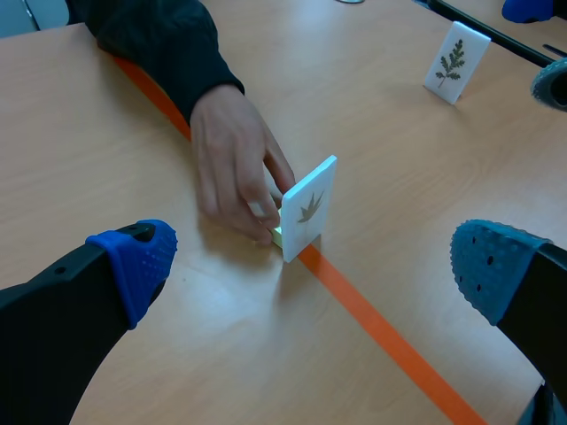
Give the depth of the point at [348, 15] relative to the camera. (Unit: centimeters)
56.6 cm
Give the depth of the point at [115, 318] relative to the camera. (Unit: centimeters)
8.8 cm
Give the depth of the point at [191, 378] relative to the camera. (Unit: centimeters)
24.0 cm
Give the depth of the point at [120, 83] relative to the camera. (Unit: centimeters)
40.9 cm
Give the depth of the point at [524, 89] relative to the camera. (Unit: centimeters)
50.4 cm
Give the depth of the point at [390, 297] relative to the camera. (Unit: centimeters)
29.2 cm
